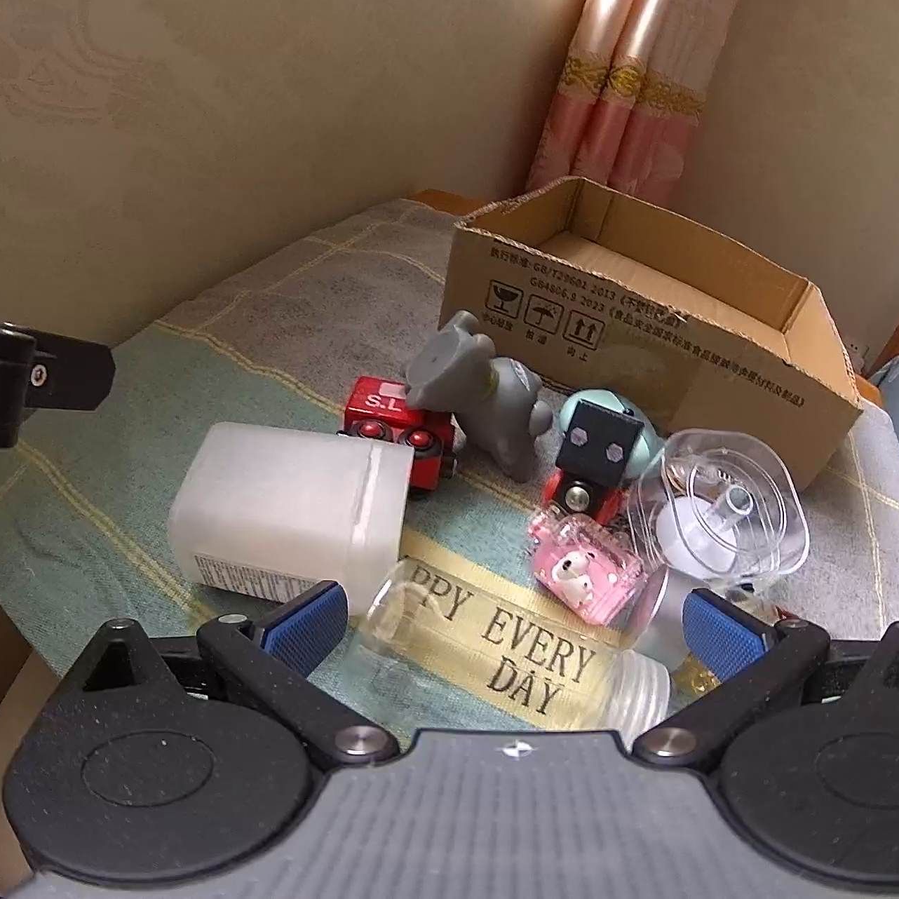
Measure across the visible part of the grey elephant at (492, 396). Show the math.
Physical size: about 6.5 cm
Edge pixels: (422, 347), (543, 432)
Size in pixels = sqrt((543 - 422)^2 + (432 - 347)^2) = 148 px
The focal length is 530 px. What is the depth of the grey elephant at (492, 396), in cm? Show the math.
Distance from the camera = focal length * physical size / size in pixels = 530 * 6.5 / 148 = 23.3 cm
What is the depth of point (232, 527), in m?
0.154
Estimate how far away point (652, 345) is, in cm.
26.3
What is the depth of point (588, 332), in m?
0.272
